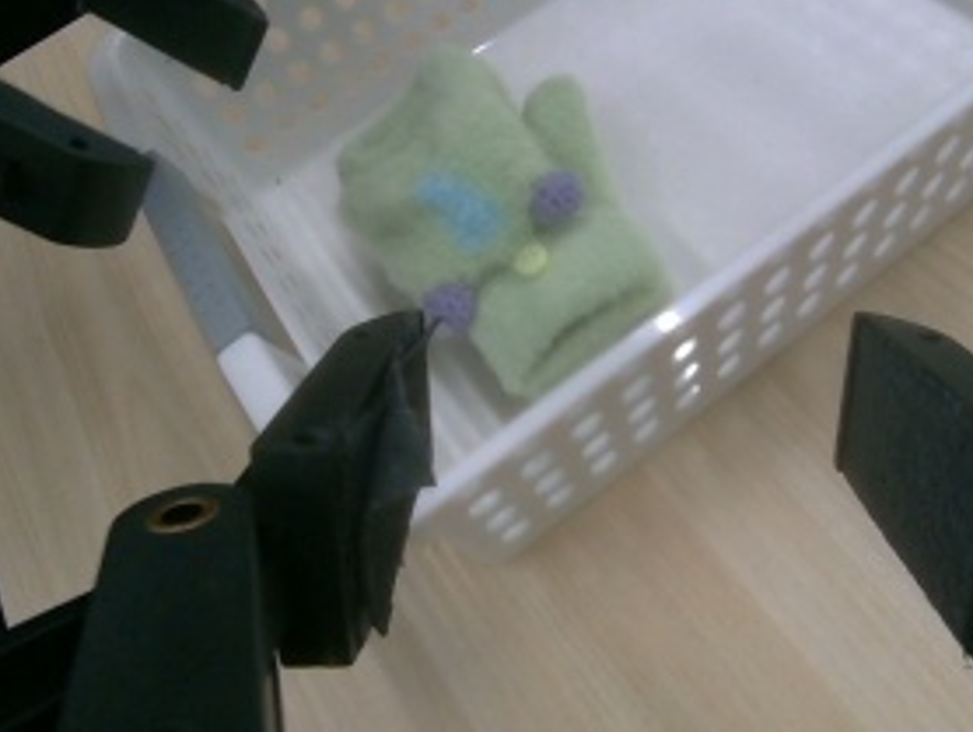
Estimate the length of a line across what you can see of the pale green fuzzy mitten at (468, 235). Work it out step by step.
Actual size ≈ 7.6 cm
Edges: (399, 285), (596, 146)
Apparent size = √((596 − 399)² + (285 − 146)²) = 241 px
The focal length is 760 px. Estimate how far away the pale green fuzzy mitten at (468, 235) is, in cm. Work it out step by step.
Distance = focal length × actual size / apparent size = 760 × 7.6 / 241 = 24.0 cm
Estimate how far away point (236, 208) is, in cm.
26.7
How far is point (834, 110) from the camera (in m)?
0.277
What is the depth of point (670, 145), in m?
0.286
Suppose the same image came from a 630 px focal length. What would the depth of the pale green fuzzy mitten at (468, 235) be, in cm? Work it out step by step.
Distance = focal length × actual size / apparent size = 630 × 7.6 / 241 = 19.9 cm
